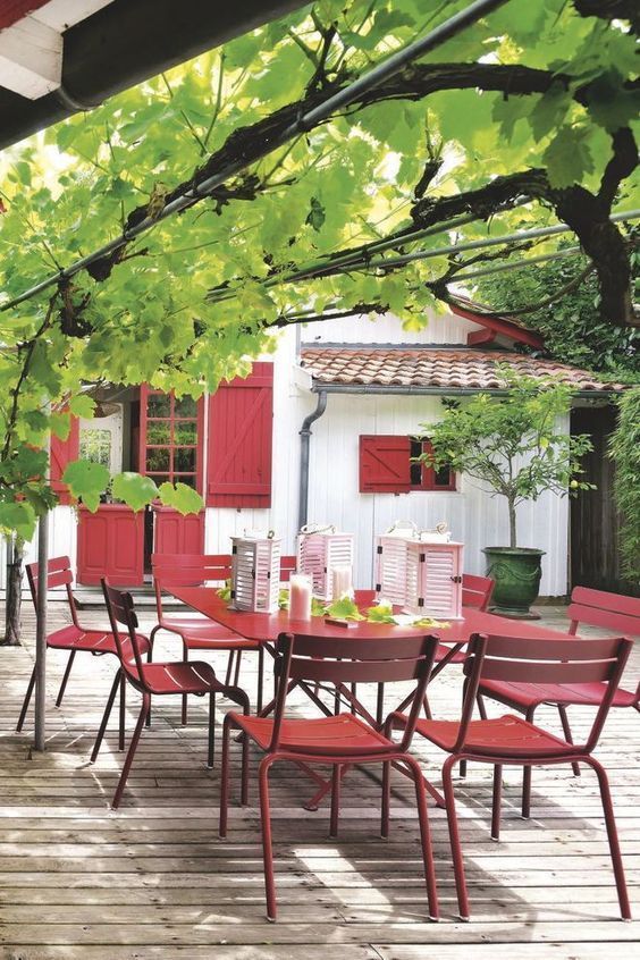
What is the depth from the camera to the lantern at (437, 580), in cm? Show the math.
Edges: (434, 542), (434, 620)
Actual span across the view ≈ 35.4 cm
Apparent span = 620 - 542 = 78 px
Focal length ≈ 890 px
Depth = focal length · actual span / apparent span = 890 · 35.4 / 78 = 403.9 cm
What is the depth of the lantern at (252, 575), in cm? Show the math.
Edges: (256, 536), (254, 613)
Actual span across the view ≈ 35.0 cm
Apparent span = √((256 - 254)² + (613 - 536)²) = 77 px
Depth = focal length · actual span / apparent span = 890 · 35.0 / 77 = 404.5 cm
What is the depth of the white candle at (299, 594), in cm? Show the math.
Edges: (301, 574), (299, 620)
Actual span across the view ≈ 20.3 cm
Apparent span = √((301 - 299)² + (620 - 574)²) = 46 px
Depth = focal length · actual span / apparent span = 890 · 20.3 / 46 = 392.8 cm
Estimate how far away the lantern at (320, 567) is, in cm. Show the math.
Edges: (326, 528), (326, 601)
Actual span across the view ≈ 35.3 cm
Apparent span = 601 - 528 = 73 px
Depth = focal length · actual span / apparent span = 890 · 35.3 / 73 = 430.4 cm
